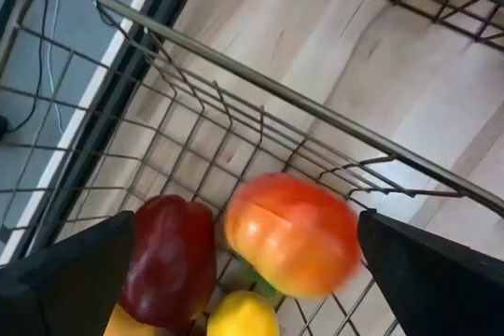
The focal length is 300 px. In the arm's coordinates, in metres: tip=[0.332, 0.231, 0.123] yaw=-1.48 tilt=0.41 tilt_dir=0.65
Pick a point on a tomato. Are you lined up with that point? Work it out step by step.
Tomato: pixel (292, 234)
Spot straight below the gripper: (262, 207)
Error right in the image ≈ 0.015 m
Error up in the image ≈ -0.012 m
Image right, in the arm's axes = (cos(yaw), sin(yaw)) = (cos(-1.48), sin(-1.48)) = (0.091, -0.996)
Image up, in the arm's axes = (-sin(yaw), cos(yaw)) = (0.996, 0.091)
Move = error right × image right + error up × image up = 0.015 × (0.091, -0.996) + (-0.012) × (0.996, 0.091) = (-0.011, -0.016) m
New position = tip + move = (0.332, 0.231) + (-0.011, -0.016) = (0.321, 0.215) m
Length of the move = √((-0.011)² + (-0.016)²) = 0.019 m
Lined up (within 0.02 m)? 0.019 < 0.02, so yes
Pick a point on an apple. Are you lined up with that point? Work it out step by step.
Apple: pixel (167, 261)
Spot straight below the gripper: (262, 207)
Error right in the image ≈ -0.058 m
Error up in the image ≈ -0.036 m
Image right, in the arm's axes = (cos(yaw), sin(yaw)) = (cos(-1.48), sin(-1.48)) = (0.091, -0.996)
Image up, in the arm's axes = (-sin(yaw), cos(yaw)) = (0.996, 0.091)
Move = error right × image right + error up × image up = -0.058 × (0.091, -0.996) + (-0.036) × (0.996, 0.091) = (-0.041, 0.054) m
New position = tip + move = (0.332, 0.231) + (-0.041, 0.054) = (0.291, 0.285) m
Length of the move = √((-0.041)² + 0.054²) = 0.068 m
Lined up (within 0.02 m)? 0.068 ≥ 0.02, so no
